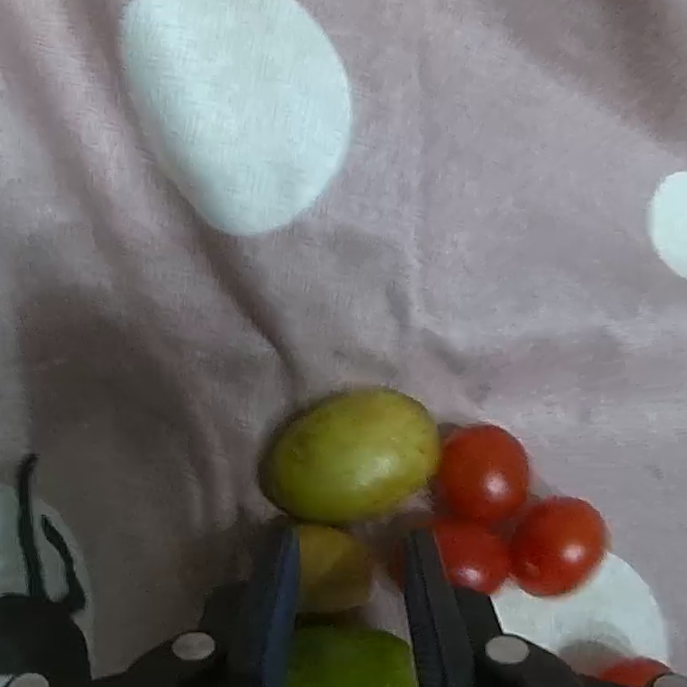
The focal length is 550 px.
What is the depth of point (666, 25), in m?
0.134
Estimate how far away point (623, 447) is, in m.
0.170
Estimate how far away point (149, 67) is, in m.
0.103
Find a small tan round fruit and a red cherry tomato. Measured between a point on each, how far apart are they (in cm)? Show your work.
Small tan round fruit: at (338, 566), depth ≈ 13.0 cm
Red cherry tomato: at (632, 672), depth ≈ 13.0 cm
Difference across the image ≈ 9.1 cm
Depth difference = 13.0 − 13.0 = 0.0 cm
Total distance = √(difference across the image² + depth difference²) = √(9.1² + 0.0²) = 9.1 cm
